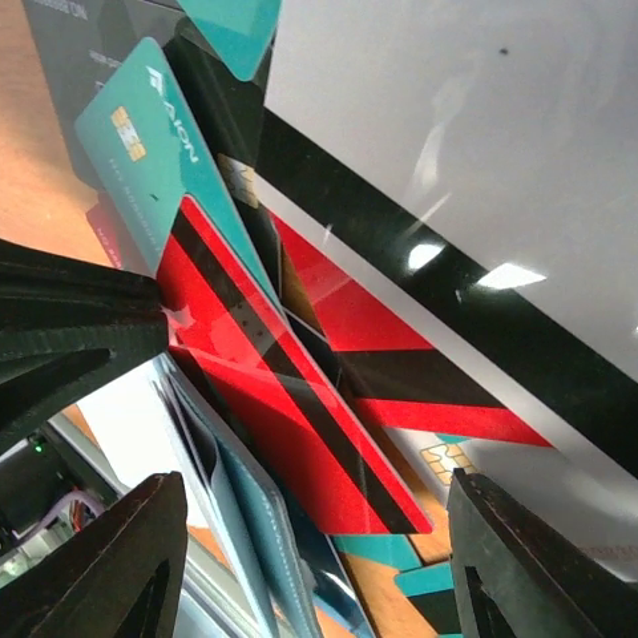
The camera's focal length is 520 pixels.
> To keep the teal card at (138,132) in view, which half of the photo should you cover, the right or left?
right
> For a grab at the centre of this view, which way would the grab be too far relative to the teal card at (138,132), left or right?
right
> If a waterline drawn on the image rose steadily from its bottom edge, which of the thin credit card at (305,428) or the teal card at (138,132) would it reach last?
the teal card
